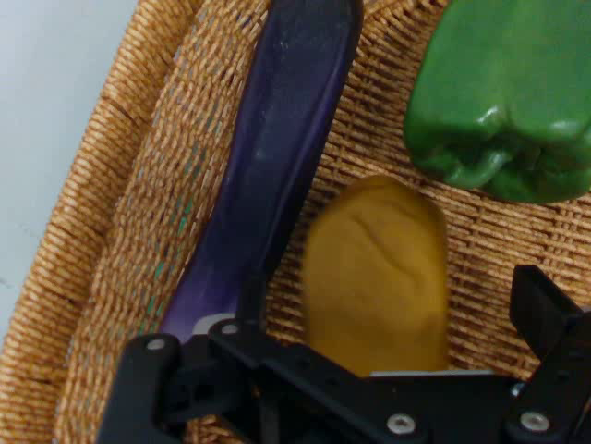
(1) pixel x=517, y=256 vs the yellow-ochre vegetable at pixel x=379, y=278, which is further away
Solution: Pixel x=517, y=256
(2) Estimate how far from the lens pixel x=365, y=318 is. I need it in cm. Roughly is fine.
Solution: 17 centimetres
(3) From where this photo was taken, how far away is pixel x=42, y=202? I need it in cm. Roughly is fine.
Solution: 28 centimetres
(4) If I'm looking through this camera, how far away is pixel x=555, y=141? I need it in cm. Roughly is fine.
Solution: 17 centimetres
